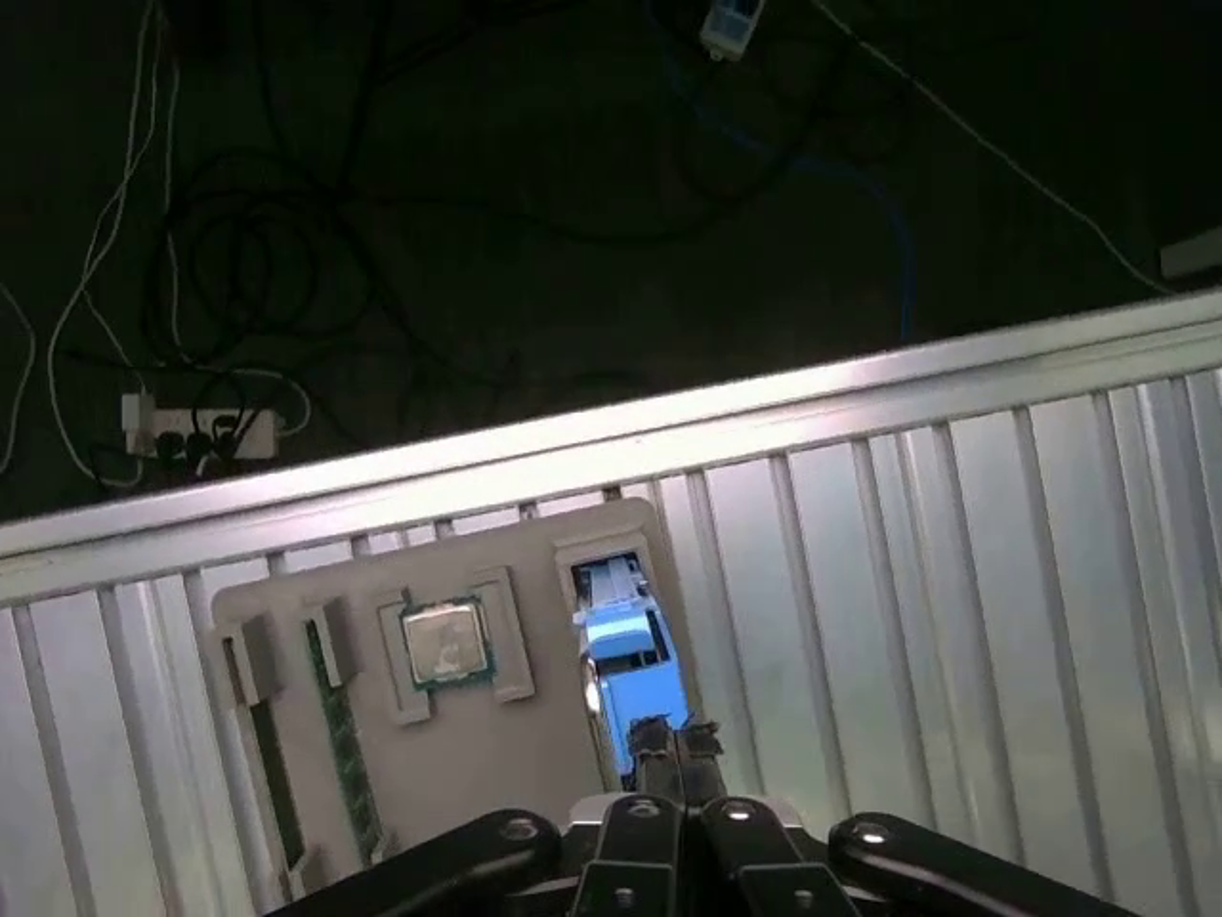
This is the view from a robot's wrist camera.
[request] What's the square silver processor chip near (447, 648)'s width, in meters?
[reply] I'd put it at 0.033 m.
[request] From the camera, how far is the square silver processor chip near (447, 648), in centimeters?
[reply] I'd say 32.9 cm.
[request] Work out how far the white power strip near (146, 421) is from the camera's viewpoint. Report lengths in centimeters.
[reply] 111.4 cm from the camera.
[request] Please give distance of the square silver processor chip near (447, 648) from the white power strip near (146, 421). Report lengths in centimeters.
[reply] It comes to 101.1 cm.
